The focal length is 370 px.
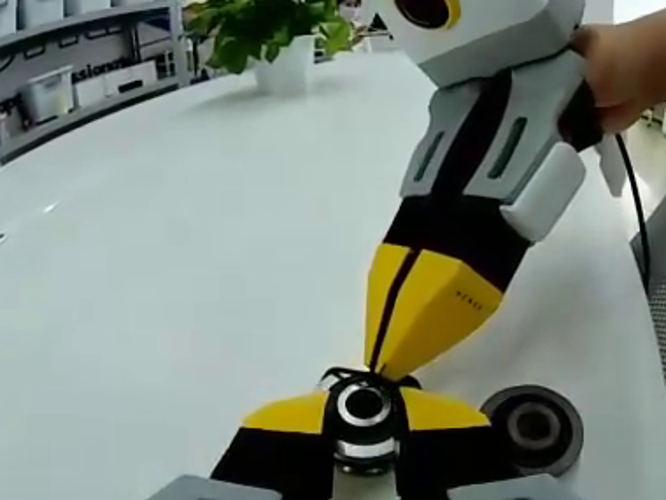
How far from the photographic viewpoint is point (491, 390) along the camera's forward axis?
0.142 m

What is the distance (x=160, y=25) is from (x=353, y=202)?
2.926 metres

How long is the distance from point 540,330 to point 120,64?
300.7 centimetres

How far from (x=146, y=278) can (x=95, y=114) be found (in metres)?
2.450

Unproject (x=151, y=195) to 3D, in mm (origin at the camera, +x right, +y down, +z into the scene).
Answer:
(-190, -52, 351)

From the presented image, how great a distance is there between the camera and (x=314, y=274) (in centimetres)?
22.3

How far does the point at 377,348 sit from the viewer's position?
129 mm

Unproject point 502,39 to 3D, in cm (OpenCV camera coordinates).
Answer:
(5.9, -7.6, 10.8)

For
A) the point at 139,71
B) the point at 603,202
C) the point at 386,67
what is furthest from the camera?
the point at 139,71

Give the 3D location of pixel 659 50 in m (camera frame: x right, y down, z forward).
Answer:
(0.160, -0.098, 0.110)

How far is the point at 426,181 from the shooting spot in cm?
14.4

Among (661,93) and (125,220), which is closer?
(661,93)

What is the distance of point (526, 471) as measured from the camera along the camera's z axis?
93mm

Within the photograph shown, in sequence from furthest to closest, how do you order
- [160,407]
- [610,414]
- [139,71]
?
[139,71] > [160,407] > [610,414]

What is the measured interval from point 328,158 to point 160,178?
0.640ft

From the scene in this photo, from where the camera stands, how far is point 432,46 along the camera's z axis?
5.18 inches

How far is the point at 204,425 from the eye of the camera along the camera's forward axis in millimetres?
141

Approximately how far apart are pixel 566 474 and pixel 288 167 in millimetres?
348

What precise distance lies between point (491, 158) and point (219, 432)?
0.490 ft

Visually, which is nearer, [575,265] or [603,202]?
[575,265]

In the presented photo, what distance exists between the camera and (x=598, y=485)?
0.092 meters

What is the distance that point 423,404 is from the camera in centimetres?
9.7

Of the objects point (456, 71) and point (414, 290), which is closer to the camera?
point (414, 290)
